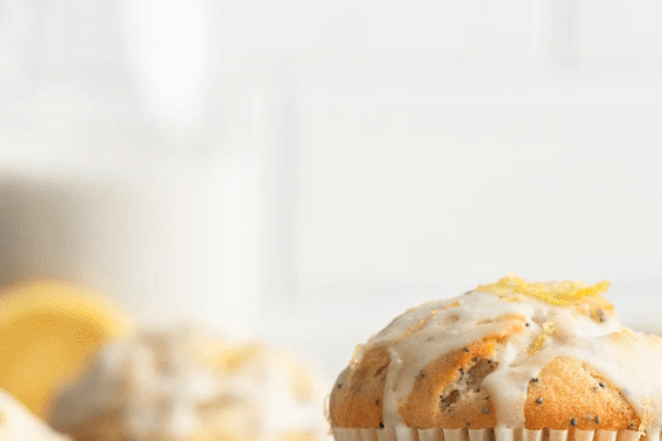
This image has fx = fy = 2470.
the yellow zest garnish at (546, 291) max extent - 2.3 centimetres
the yellow zest garnish at (546, 291) distance from lens - 45.4 centimetres
